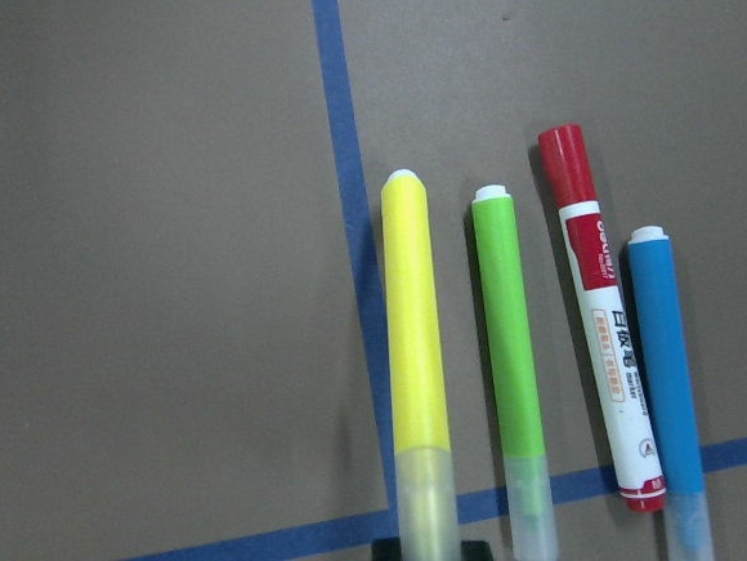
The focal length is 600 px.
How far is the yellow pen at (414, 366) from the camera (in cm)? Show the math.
Real size ≈ 1.5 cm
Opposite edges: (389, 368), (442, 364)
Apparent size = √((442 − 389)² + (368 − 364)²) = 53 px
Depth = focal length × real size ÷ apparent size = 600 × 1.5 ÷ 53 = 17.0 cm
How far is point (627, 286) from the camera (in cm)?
23.7
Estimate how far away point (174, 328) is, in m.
0.207
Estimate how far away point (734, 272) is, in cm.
24.6
